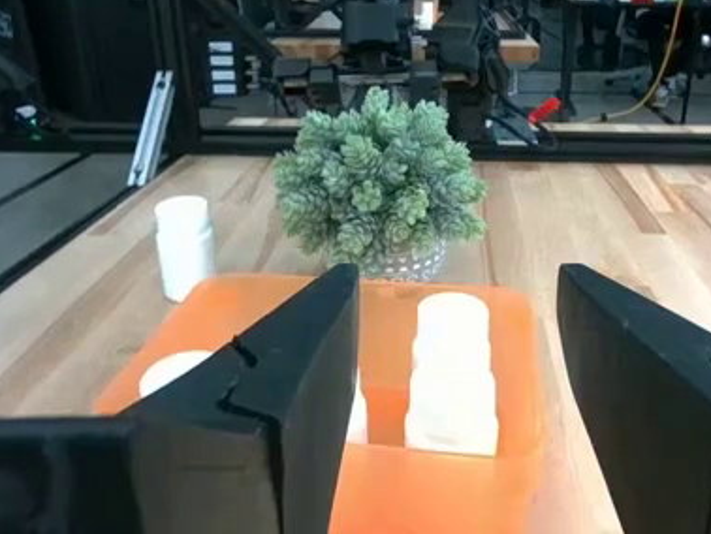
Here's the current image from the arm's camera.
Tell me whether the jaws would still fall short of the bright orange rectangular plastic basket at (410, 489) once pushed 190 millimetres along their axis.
No.
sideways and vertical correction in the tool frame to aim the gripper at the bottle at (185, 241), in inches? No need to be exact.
left 7; down 5
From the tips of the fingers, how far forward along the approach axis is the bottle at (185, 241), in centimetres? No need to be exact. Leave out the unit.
30
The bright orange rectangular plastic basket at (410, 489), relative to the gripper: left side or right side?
left
